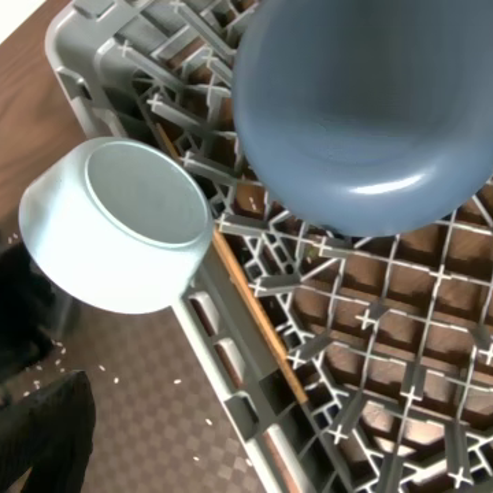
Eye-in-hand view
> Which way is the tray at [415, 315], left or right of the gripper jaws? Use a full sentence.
The lateral correction needed for the tray at [415, 315] is to the right.
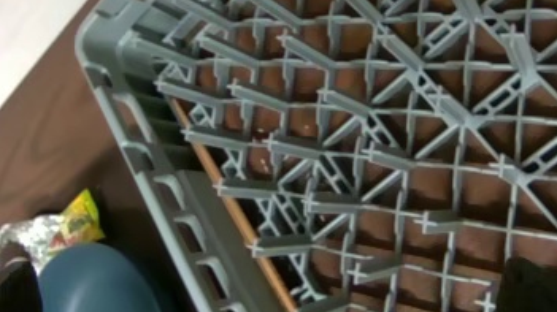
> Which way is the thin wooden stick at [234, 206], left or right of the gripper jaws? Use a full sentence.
The lateral correction needed for the thin wooden stick at [234, 206] is to the left.
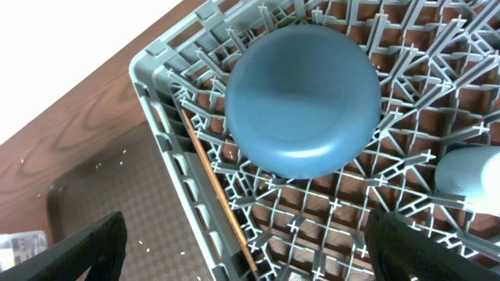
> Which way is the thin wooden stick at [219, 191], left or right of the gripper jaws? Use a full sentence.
The lateral correction needed for the thin wooden stick at [219, 191] is to the left.
